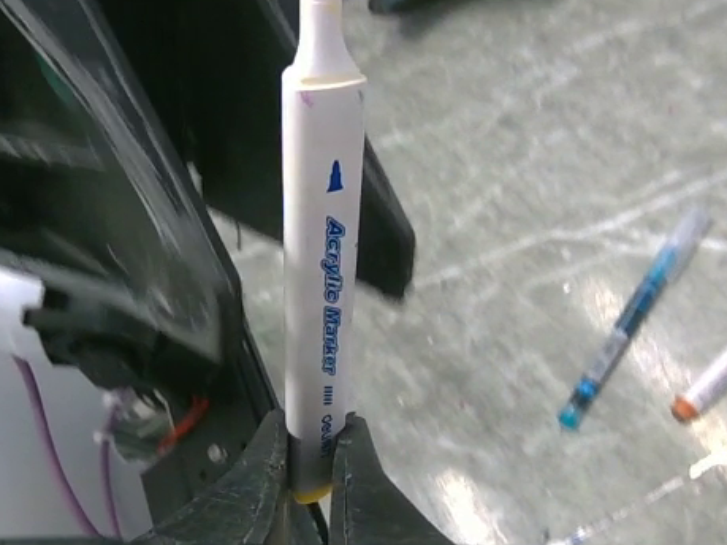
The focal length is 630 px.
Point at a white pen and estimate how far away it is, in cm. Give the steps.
Location: (323, 246)
Edge pixels: (284, 238), (358, 238)
Span in pixels = 358 - 284 = 74 px
Real span ≈ 1.2 cm
Distance = focal length × real span / span in pixels = 630 × 1.2 / 74 = 10.2 cm
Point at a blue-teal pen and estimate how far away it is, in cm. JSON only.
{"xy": [635, 317], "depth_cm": 34.2}
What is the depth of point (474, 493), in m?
0.359
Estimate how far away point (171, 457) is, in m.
0.478
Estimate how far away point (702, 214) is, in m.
0.347
